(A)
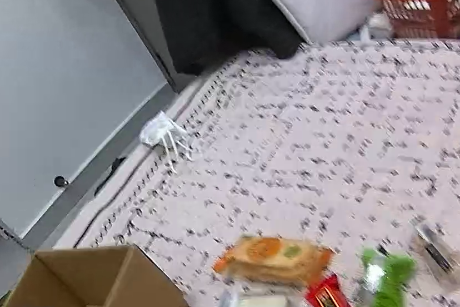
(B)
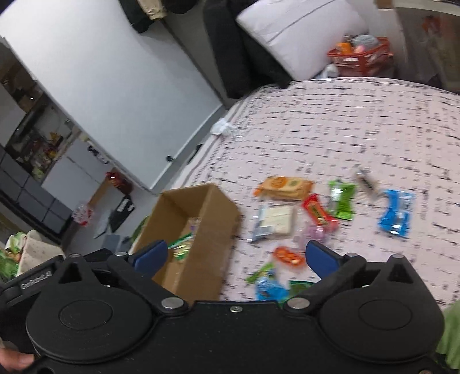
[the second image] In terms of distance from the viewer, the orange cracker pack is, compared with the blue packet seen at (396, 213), farther.
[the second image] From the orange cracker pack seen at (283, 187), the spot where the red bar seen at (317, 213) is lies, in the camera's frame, 41 mm to the right, 38 mm down and 55 mm back.
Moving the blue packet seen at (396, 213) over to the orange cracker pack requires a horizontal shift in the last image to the left.
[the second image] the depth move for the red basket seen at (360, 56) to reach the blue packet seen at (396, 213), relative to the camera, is closer
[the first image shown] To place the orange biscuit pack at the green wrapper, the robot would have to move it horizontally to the right in the image.
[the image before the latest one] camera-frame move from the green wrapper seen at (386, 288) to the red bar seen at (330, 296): 35 mm to the left, 9 mm down and 26 mm forward
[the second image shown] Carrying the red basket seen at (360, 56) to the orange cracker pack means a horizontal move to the left in the frame.
